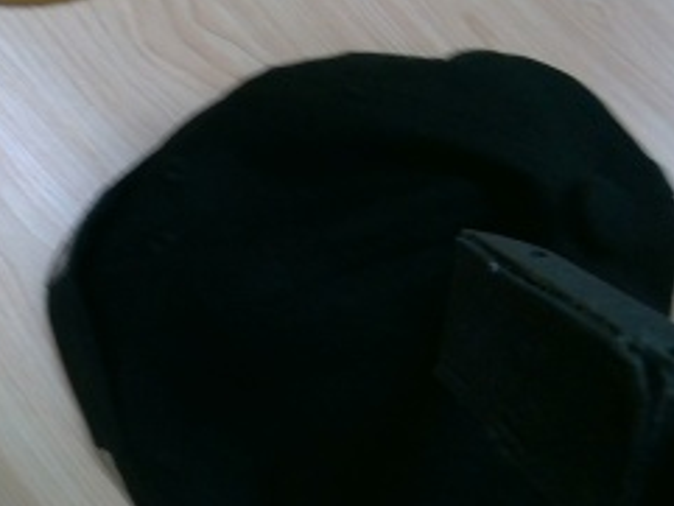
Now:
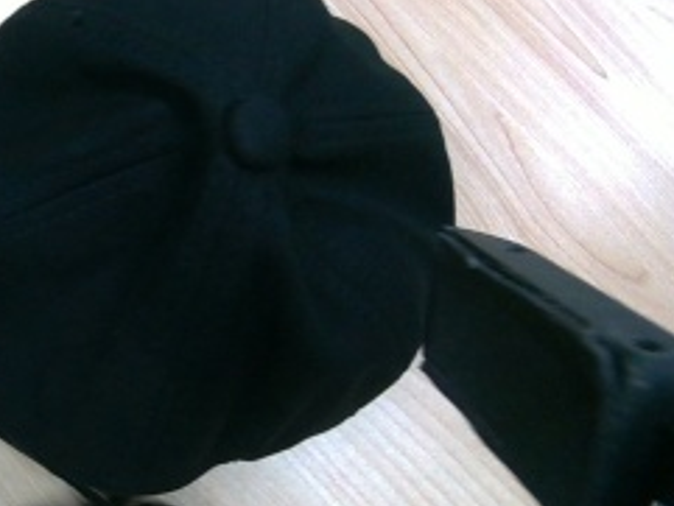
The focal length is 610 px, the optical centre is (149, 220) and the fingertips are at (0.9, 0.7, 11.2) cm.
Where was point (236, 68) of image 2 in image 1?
[560, 149]
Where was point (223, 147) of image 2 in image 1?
[565, 228]
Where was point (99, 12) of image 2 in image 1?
[375, 88]
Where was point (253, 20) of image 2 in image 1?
[546, 98]
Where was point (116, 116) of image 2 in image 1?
[408, 193]
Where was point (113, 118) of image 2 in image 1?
[404, 196]
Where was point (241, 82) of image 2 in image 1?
[571, 163]
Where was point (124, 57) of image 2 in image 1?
[420, 132]
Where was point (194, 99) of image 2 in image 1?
[526, 179]
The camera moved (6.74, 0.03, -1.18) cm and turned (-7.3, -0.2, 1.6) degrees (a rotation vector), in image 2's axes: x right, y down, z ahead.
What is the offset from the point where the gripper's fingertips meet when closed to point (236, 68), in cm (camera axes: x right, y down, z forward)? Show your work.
Match in image 1: (560, 149)
Lens distortion: small
Corrected for the turn = (560, 149) rotated by (7.3, 0.2, -1.6) degrees = (570, 56)
Shift in x = 570 - 236 = 334 px
Pixels from centre = 570 - 149 = 421 px
Depth = (focal length * move right - pixels from centre * move ahead) / shift = (610 * 6.74 - 421 * (-1.18)) / 334 = (4111.4 - (-496.78)) / 334 = 4608.18 / 334 = 13.8 cm
Right of the camera = (x - centre x) * depth / focal length = (236 - 149) * 13.8 / 610 = 2.0 cm
Down from the camera = (y - centre y) * depth / focal length = (68 - 220) * 13.8 / 610 = -3.4 cm
Offset = (right, down, depth) - fingertips = (2.0, -3.4, 13.8) - (0.9, 0.7, 11.2) = (1.1, -4.1, 2.6) cm
Is that point where the fingertips would close? no
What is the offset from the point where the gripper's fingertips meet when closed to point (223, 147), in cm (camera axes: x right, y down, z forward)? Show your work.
Match in image 1: (565, 228)
Lens distortion: small
Corrected for the turn = (565, 228) rotated by (7.3, 0.2, -1.6) degrees = (570, 138)
Shift in x = 570 - 223 = 347 px
Pixels from centre = 570 - 149 = 421 px
Depth = (focal length * move right - pixels from centre * move ahead) / shift = (610 * 6.74 - 421 * (-1.18)) / 347 = (4111.4 - (-496.78)) / 347 = 4608.18 / 347 = 13.3 cm
Right of the camera = (x - centre x) * depth / focal length = (223 - 149) * 13.3 / 610 = 1.6 cm
Down from the camera = (y - centre y) * depth / focal length = (147 - 220) * 13.3 / 610 = -1.6 cm
Offset = (right, down, depth) - fingertips = (1.6, -1.6, 13.3) - (0.9, 0.7, 11.2) = (0.7, -2.3, 2.1) cm
Is that point where the fingertips would close? no
